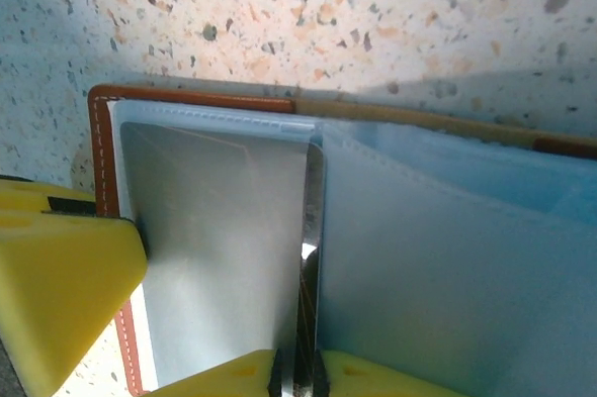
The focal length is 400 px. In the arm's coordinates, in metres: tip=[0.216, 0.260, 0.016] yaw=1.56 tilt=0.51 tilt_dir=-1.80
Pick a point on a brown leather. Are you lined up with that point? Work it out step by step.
Brown leather: at (102, 94)
Going straight down, the gripper lands at: (297, 369)
Offset right in the picture ≈ -0.057 m
Offset up in the picture ≈ 0.061 m
Picture right, in the arm's axes = (cos(yaw), sin(yaw)) = (cos(1.56), sin(1.56)) = (0.011, 1.000)
Picture up, in the arm's axes = (-sin(yaw), cos(yaw)) = (-1.000, 0.011)
Move = offset right × picture right + offset up × picture up = -0.057 × (0.011, 1.000) + 0.061 × (-1.000, 0.011) = (-0.062, -0.056) m
New position = tip + move = (0.216, 0.260) + (-0.062, -0.056) = (0.154, 0.204) m
Length of the move = √((-0.062)² + (-0.056)²) = 0.084 m
Lined up (within 0.02 m)? 0.084 ≥ 0.02, so no
